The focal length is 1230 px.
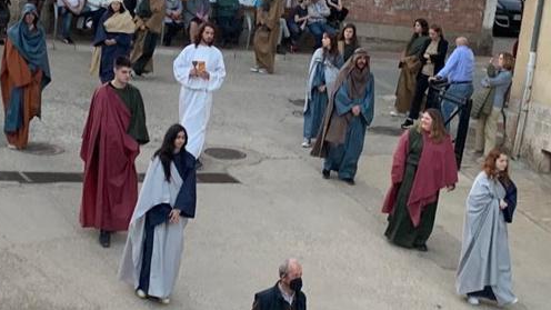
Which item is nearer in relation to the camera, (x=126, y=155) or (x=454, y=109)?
(x=126, y=155)

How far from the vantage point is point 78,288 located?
1086cm

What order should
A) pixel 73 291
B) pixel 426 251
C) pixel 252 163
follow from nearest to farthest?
pixel 73 291
pixel 426 251
pixel 252 163

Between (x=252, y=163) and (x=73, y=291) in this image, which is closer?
(x=73, y=291)

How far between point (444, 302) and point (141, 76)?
9.80 metres

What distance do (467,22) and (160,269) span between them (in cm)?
1776

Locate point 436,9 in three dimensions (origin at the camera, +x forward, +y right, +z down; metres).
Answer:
(26.75, 3.50, -3.18)

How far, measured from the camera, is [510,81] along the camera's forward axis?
1728cm

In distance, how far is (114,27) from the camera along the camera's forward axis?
18646 mm

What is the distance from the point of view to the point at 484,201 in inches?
461

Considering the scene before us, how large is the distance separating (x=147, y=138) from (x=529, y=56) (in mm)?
7295

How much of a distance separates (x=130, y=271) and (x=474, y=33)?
17.9 m

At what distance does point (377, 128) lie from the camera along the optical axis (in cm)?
1871

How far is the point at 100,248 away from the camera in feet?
39.1

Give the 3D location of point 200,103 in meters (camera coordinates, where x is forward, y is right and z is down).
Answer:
(14.79, -0.90, -0.61)

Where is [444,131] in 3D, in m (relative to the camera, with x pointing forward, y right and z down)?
(12.86, 1.78, -0.24)

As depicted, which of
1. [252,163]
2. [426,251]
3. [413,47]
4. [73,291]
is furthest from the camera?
[413,47]

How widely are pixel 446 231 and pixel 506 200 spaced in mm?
2389

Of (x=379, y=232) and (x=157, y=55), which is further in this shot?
(x=157, y=55)

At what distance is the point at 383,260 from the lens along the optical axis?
12738 millimetres

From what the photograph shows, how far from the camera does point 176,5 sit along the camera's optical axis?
23.1m

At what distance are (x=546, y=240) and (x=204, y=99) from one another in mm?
4385

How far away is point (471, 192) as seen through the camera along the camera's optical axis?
11762mm
